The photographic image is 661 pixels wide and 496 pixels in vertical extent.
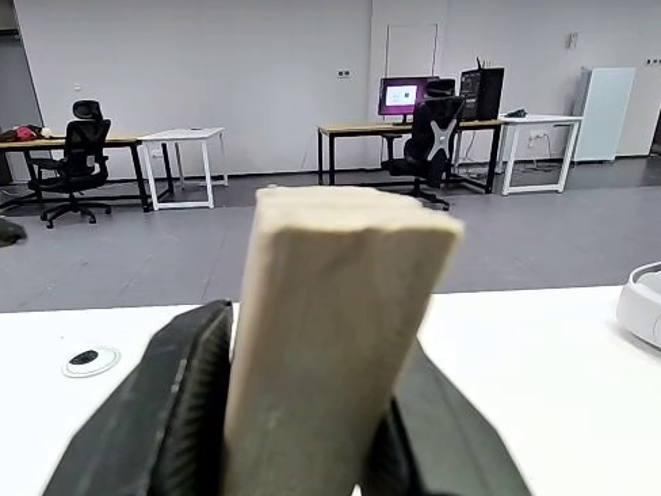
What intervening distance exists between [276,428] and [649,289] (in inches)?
17.85

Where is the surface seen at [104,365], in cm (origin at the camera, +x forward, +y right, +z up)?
(34.9, -20.2, -10.5)

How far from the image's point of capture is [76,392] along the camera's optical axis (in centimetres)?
31.9

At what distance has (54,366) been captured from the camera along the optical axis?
34.6cm

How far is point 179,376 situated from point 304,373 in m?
0.019

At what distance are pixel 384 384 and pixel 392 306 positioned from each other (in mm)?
12

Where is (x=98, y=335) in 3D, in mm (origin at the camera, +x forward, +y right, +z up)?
(388, -231, -87)

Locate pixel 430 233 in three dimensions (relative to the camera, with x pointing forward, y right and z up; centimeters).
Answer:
(5.6, 1.3, 0.2)

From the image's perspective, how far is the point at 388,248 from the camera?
2.17 inches

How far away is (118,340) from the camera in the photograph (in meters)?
0.380

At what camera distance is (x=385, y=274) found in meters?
0.056

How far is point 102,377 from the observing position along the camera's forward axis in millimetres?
335

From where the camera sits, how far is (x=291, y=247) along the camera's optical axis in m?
0.053

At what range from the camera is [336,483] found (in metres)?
0.067

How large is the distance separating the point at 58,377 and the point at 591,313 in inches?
19.78

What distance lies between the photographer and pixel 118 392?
0.059 metres

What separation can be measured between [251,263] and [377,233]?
0.69 inches
